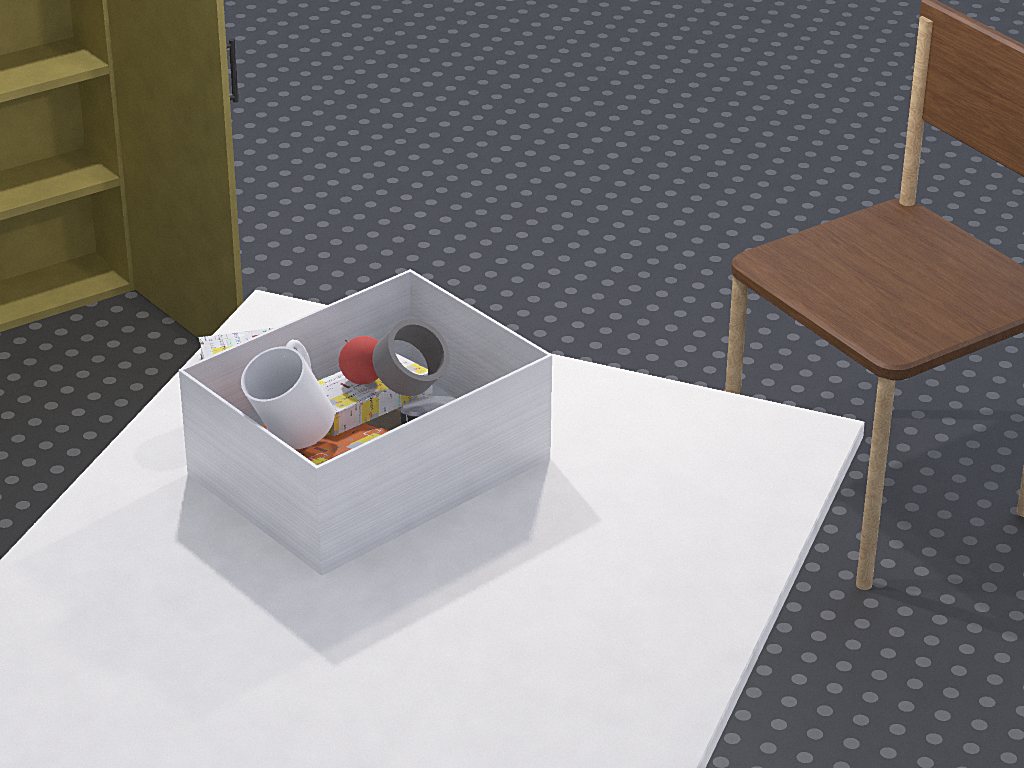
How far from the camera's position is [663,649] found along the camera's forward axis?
292.4 cm

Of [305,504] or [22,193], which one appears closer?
[305,504]

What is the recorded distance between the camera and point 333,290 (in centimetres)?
486.8

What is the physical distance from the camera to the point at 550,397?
3209 millimetres

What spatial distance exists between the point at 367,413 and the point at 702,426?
48.7 centimetres

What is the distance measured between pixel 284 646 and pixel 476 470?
39.7cm

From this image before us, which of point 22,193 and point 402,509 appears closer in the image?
point 402,509

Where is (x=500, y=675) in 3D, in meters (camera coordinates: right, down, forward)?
(-0.014, 0.356, 2.881)

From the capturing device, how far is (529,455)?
323.2 centimetres

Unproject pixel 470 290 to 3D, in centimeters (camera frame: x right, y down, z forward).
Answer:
(-8.6, -19.3, 487.2)

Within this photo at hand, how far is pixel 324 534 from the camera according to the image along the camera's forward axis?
3.01 meters

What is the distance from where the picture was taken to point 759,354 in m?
4.67

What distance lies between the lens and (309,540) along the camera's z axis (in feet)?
9.95

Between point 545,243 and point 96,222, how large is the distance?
3.104 feet

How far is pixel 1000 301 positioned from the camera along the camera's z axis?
396.3 centimetres

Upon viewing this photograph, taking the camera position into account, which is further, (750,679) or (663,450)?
(750,679)

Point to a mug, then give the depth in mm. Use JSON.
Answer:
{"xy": [288, 395], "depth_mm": 3029}

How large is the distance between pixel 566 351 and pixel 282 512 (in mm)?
1683
